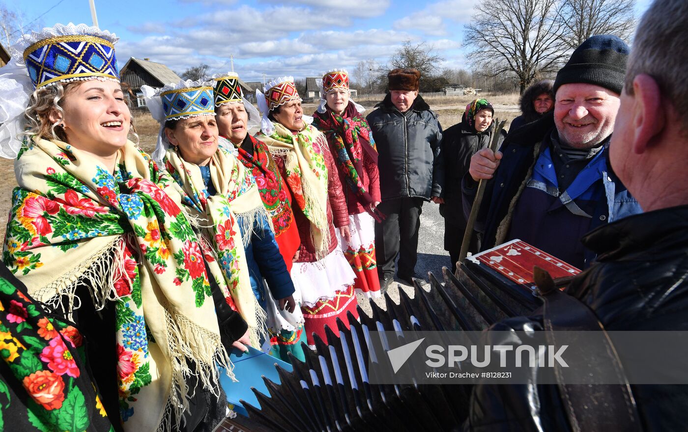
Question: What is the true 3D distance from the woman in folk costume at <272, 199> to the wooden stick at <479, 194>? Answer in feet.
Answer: 3.2 ft.

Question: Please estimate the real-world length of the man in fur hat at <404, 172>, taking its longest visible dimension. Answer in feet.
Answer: 4.7 ft.

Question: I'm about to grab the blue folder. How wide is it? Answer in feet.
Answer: 0.7 ft.

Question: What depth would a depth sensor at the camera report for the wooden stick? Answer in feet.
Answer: 5.0 ft.

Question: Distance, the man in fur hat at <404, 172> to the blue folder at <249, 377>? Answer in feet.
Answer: 6.2 ft.

